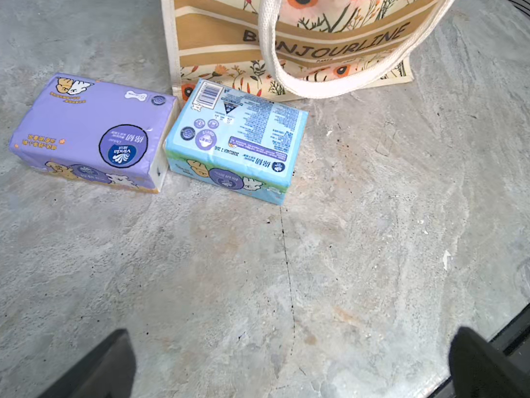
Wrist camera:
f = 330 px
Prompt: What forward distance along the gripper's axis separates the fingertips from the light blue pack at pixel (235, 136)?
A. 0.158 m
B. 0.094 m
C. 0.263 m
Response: C

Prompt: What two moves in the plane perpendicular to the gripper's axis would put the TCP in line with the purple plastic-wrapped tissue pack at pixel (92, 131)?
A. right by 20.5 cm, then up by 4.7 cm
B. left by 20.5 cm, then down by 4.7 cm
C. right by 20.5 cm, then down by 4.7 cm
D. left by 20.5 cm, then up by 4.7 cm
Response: B

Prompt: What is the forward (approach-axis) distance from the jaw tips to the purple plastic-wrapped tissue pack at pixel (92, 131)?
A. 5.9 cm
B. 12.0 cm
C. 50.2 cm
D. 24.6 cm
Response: D

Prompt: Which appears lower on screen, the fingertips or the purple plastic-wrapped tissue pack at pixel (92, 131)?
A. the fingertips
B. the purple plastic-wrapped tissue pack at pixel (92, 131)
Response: A

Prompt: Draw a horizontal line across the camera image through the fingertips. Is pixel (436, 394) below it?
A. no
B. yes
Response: B

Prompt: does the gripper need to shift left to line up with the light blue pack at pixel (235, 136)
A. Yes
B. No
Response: A

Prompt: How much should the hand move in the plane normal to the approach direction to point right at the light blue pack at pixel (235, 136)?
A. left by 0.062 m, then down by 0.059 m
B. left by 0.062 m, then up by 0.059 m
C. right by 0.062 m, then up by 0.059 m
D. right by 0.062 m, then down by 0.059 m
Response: A

